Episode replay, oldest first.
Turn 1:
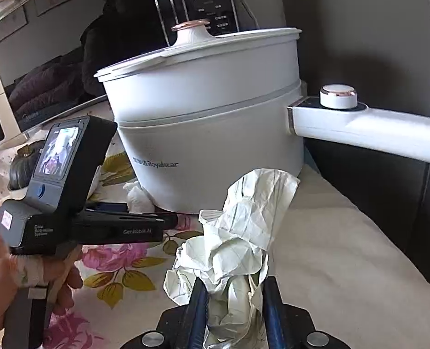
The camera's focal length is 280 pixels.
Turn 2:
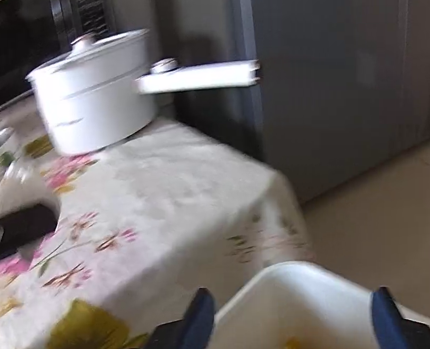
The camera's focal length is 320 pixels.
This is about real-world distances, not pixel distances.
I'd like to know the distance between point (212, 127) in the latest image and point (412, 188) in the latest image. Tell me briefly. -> About 55.5cm, straight-line.
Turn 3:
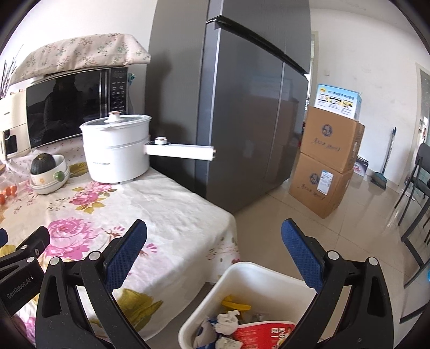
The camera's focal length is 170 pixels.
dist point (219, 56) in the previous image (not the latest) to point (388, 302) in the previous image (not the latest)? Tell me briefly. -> 61.1cm or so.
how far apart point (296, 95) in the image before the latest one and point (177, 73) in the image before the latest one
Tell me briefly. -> Estimated: 22.8cm.
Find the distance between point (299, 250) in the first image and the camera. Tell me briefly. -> It's about 23.4cm away.
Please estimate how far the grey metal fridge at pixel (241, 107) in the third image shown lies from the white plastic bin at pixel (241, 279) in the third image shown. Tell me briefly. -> Approximately 51.4cm.
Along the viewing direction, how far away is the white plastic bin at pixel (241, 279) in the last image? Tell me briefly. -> Looks like 30.9cm.
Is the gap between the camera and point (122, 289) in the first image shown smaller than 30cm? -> Yes
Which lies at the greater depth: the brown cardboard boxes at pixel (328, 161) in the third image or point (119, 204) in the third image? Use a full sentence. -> The brown cardboard boxes at pixel (328, 161) in the third image lies farther out.
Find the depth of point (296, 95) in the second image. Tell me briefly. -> Estimated at 58.8cm.
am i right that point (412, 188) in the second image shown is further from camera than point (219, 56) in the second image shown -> Yes
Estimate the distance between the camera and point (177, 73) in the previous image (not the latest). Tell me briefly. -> Maybe 51.5cm.
